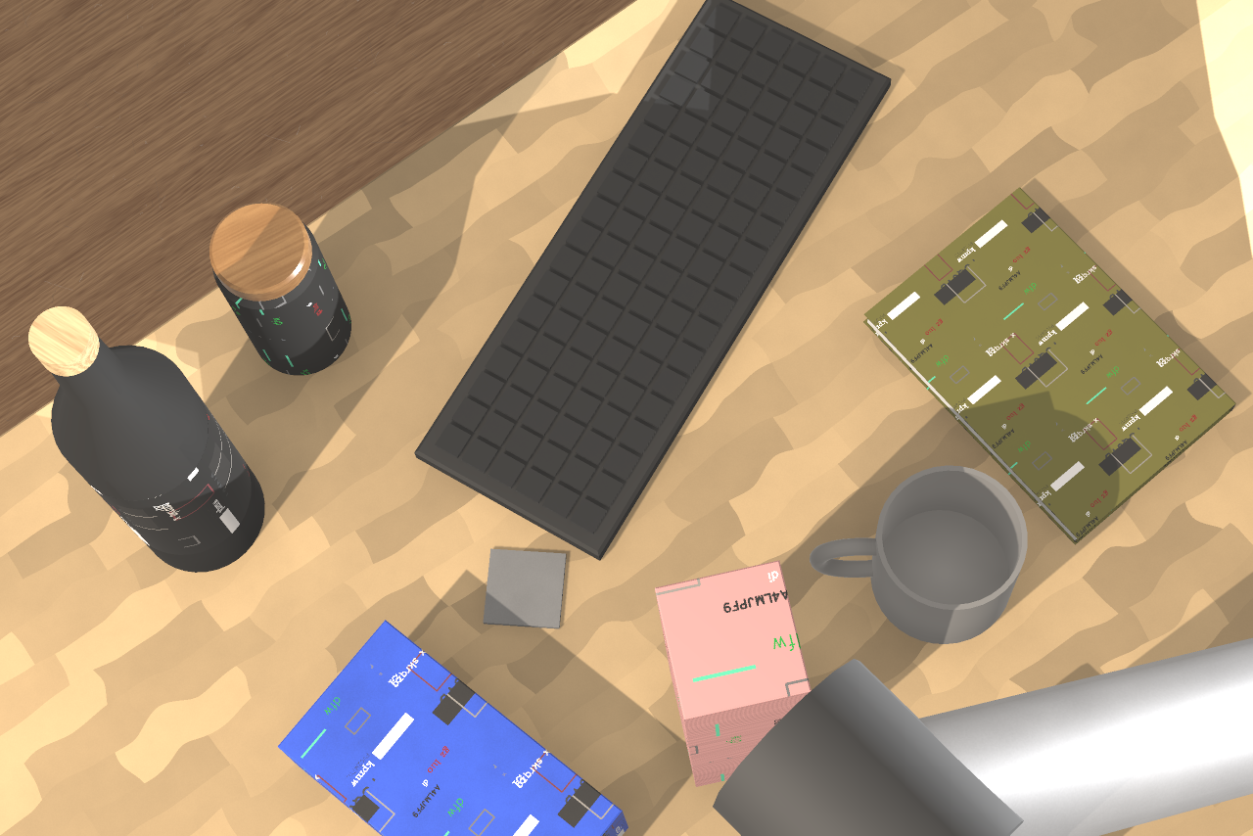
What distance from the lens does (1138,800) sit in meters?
0.766

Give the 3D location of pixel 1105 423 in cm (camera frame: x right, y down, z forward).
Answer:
(28.4, 0.3, 137.4)

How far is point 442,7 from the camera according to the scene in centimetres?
229.7

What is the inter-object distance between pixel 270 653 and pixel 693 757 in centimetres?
28.1

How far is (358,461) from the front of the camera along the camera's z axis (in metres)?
1.407

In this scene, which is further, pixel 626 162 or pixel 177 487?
pixel 626 162

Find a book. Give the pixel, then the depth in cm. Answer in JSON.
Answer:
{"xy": [1048, 364], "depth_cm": 138.8}

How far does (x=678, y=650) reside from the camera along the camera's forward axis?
1157mm

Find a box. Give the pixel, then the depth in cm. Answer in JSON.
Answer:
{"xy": [437, 755], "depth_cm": 128.4}

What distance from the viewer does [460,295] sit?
4.720 ft

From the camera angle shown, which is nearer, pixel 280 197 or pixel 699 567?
pixel 699 567

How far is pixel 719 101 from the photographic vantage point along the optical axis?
4.766ft

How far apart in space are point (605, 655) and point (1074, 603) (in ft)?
0.905

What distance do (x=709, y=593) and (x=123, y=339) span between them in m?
1.171

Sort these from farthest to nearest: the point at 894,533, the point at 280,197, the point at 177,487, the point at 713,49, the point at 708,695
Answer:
the point at 280,197 > the point at 713,49 > the point at 894,533 > the point at 177,487 > the point at 708,695

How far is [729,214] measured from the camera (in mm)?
1427

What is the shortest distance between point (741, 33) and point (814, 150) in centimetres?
9.3

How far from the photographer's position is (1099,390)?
4.529 feet

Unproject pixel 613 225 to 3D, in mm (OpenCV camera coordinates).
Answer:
(-8, -119, 1429)
